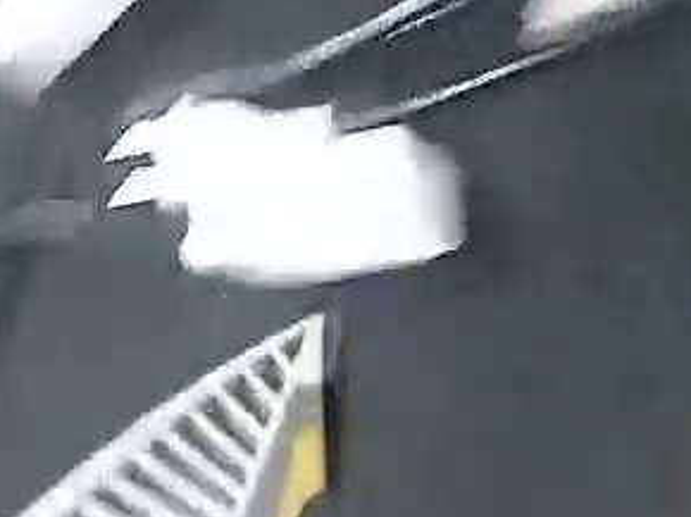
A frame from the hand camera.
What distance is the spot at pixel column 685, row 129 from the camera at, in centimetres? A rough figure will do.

24 centimetres.

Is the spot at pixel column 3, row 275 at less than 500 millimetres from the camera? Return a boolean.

True

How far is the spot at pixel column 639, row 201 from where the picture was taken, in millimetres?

Roughly 240 millimetres.

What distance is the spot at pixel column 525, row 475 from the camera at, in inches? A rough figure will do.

Close to 10 inches.

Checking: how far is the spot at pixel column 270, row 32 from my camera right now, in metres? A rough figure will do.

Around 0.30 metres.

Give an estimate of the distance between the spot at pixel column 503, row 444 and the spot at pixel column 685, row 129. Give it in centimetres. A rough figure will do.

Best guess: 8 centimetres.

